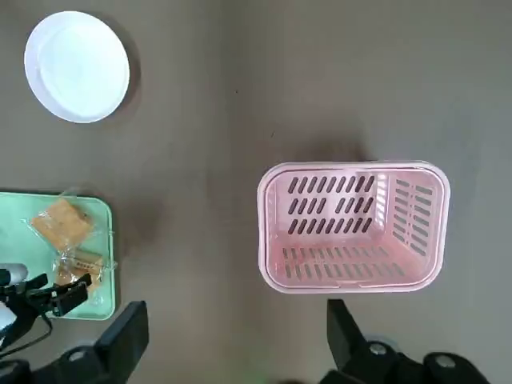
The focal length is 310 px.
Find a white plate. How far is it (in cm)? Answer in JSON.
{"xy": [77, 67], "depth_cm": 55.1}
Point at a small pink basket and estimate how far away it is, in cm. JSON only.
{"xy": [347, 227], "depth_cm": 61.0}
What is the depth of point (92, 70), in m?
0.551
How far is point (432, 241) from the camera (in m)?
0.468
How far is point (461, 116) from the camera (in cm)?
56.0
